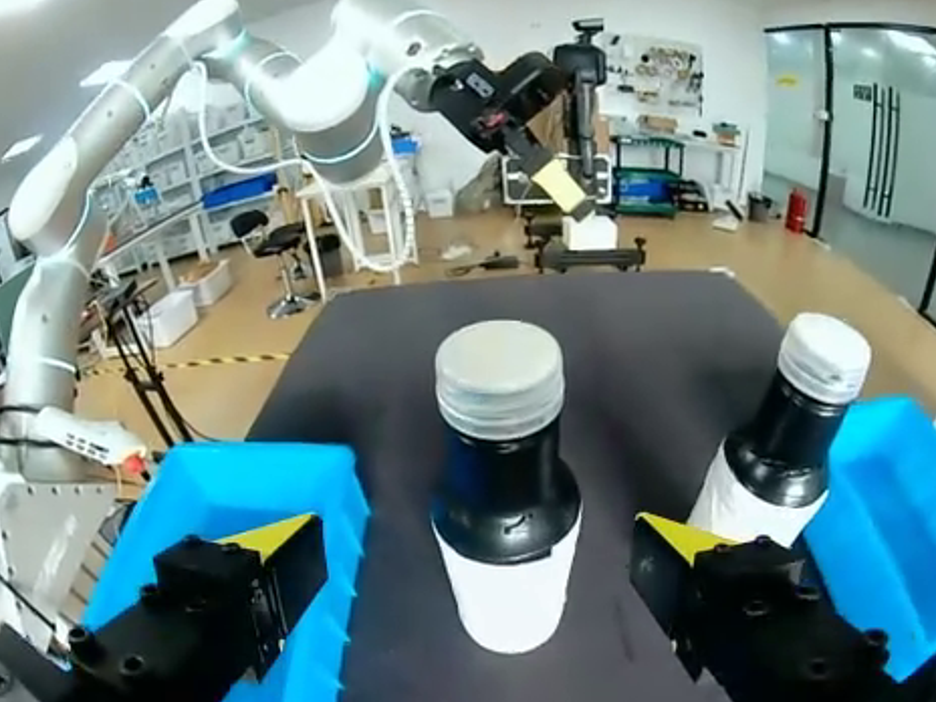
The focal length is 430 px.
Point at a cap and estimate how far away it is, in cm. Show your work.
Location: (501, 370)
Edge pixels: (436, 381), (563, 381)
Apparent size = 563 - 436 = 127 px
Physical size ≈ 3.6 cm
Distance = focal length × physical size / apparent size = 430 × 3.6 / 127 = 12.2 cm
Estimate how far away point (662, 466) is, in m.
0.336
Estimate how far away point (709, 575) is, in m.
0.067
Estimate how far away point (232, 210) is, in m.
3.398
